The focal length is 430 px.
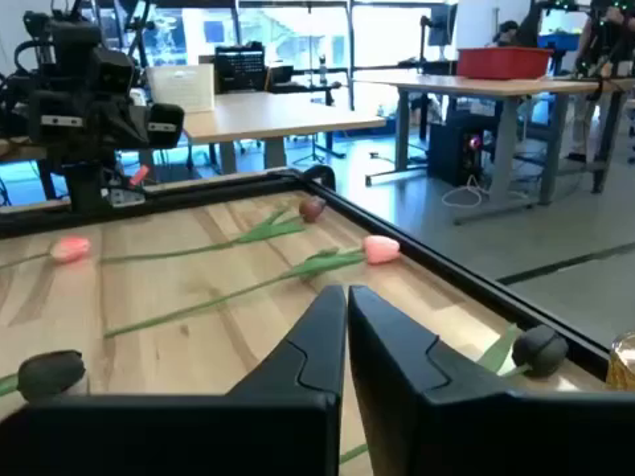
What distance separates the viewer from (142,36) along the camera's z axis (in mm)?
3079

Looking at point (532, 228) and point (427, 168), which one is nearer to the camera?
point (532, 228)

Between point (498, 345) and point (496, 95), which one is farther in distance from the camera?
point (496, 95)

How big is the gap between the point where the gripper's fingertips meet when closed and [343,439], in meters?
0.212

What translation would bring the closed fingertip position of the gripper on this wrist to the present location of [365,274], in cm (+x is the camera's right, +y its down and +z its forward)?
(4.6, 2.4, 39.0)

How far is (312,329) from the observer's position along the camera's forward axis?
0.079 metres

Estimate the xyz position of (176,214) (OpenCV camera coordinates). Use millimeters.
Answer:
(-232, -38, 706)

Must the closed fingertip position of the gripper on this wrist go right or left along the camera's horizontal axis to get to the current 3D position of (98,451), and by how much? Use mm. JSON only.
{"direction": "left", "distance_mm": 27}

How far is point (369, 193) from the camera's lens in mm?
3436

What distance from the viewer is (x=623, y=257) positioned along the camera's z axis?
2296mm

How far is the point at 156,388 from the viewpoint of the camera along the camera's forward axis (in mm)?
336

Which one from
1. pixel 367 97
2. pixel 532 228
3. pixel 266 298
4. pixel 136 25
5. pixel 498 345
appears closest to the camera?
pixel 498 345

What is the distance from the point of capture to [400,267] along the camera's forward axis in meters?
0.511

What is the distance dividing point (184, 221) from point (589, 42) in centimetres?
353.2

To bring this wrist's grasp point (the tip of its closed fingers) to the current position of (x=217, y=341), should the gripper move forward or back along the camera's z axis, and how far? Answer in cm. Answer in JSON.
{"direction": "forward", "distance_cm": 28.0}

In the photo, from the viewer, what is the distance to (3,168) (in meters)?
1.815

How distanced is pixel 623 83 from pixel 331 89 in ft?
8.156

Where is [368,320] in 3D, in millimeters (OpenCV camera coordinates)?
(10, 16, 84)

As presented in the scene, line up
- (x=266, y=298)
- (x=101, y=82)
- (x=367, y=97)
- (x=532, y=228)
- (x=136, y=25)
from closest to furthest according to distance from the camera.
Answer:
(x=266, y=298), (x=101, y=82), (x=532, y=228), (x=136, y=25), (x=367, y=97)

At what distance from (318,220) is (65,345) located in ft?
1.254

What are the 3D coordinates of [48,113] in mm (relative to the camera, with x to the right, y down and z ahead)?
(-308, -143, 484)

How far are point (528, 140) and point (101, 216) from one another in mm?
3257

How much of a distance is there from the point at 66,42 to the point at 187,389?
0.460 m

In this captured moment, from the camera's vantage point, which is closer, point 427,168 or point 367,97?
point 427,168

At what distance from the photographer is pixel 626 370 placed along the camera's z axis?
0.766 feet

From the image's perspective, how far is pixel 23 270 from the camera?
1.753ft

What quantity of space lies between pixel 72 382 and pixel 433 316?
314mm
